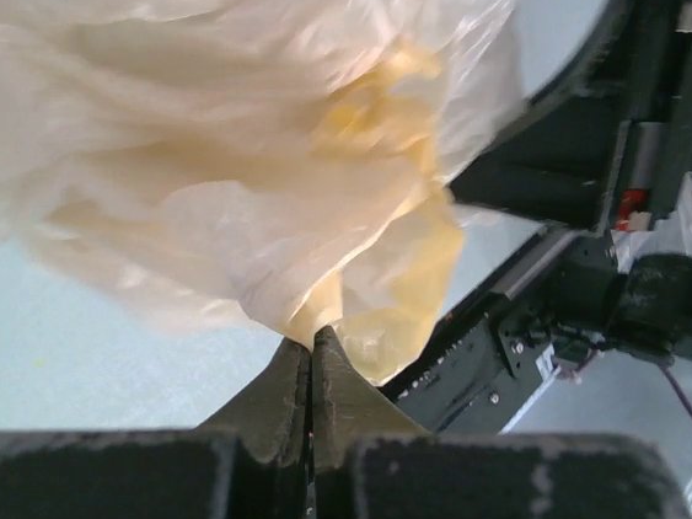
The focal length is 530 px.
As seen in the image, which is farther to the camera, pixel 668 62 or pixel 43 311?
pixel 43 311

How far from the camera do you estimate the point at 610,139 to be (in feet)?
0.736

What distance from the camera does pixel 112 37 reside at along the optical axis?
0.266 meters

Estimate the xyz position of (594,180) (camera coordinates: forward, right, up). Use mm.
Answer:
(236, 108, 34)

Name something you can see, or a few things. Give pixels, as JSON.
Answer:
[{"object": "bag", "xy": [199, 159]}]

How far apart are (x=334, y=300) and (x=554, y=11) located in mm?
493

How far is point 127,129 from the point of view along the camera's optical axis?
0.266m

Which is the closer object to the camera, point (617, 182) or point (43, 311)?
point (617, 182)

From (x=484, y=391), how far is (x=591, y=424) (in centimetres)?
21.2

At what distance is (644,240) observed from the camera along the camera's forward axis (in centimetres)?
64.8

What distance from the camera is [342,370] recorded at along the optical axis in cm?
10.6

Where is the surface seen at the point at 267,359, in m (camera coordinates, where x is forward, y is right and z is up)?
(0.372, -0.056, -0.072)

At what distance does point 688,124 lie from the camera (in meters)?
0.202

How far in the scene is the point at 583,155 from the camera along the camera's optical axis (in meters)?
0.233

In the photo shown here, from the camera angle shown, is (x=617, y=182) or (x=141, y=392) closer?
(x=617, y=182)

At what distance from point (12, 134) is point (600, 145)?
0.919 feet

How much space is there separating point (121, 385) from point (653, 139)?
11.96 inches

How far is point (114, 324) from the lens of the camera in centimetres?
30.9
